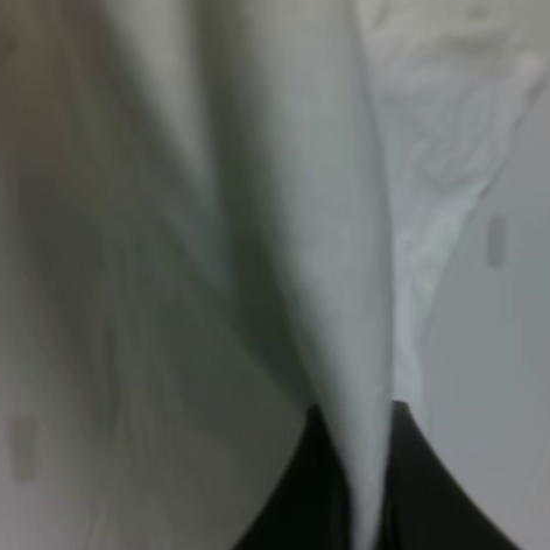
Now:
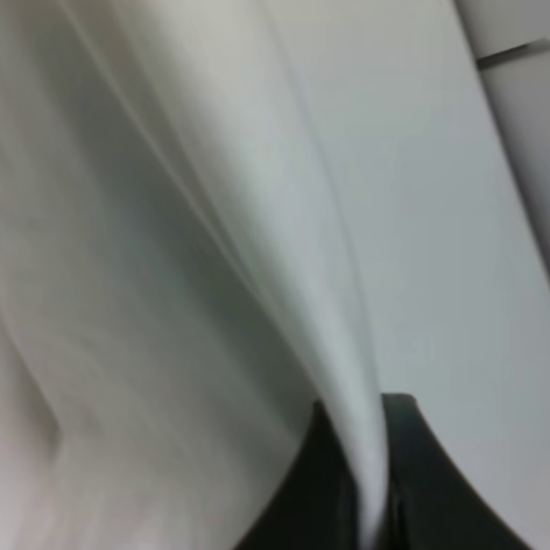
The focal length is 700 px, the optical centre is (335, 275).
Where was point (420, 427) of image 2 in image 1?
on the gripper
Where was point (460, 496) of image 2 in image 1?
on the gripper
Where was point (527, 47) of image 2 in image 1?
out of view
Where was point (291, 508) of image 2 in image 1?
on the gripper
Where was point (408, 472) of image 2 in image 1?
on the gripper
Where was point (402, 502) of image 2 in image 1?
on the gripper
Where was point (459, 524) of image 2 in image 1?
on the gripper
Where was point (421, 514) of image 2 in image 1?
on the gripper
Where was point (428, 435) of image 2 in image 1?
on the gripper
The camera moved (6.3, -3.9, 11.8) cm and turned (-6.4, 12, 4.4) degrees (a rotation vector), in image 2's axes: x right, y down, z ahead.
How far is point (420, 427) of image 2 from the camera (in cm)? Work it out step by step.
Same point in image 1: it moves with the camera, so can't triangulate
Depth ~ 10.4 cm
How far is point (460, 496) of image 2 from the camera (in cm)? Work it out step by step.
Same point in image 1: it moves with the camera, so can't triangulate
Depth ~ 8.7 cm
